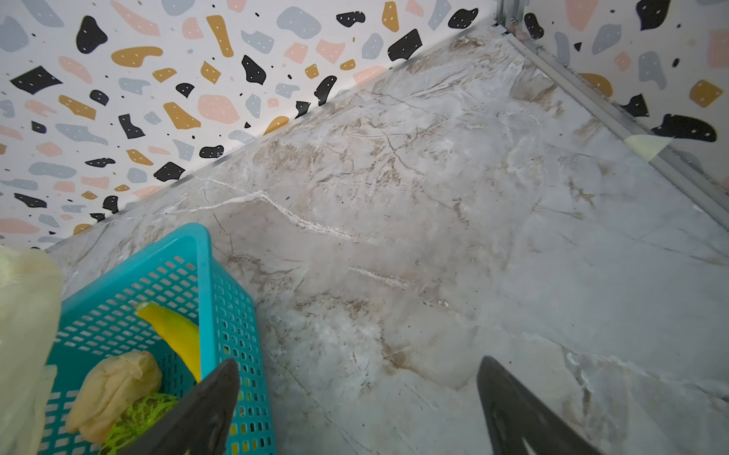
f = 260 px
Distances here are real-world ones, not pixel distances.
The distance separating pixel column 164, row 400 and pixel column 457, row 377 is roughly 258 millimeters.
From the viewpoint of this photo, pixel column 530, row 79 is 316 millimeters away.
The depth of pixel column 457, row 377 is 208 millimeters.
The depth at pixel column 372, row 265 is 277 millimeters.
The depth at pixel column 579, row 117 is 272 millimeters.
The vector from pixel column 579, row 117 to pixel column 372, row 265 has a length of 267 millimeters.
As the crow flies, pixel column 193, row 226 to pixel column 512, row 114 is 366 millimeters.
The distance between the lens and pixel column 164, row 400 is 230 millimeters.
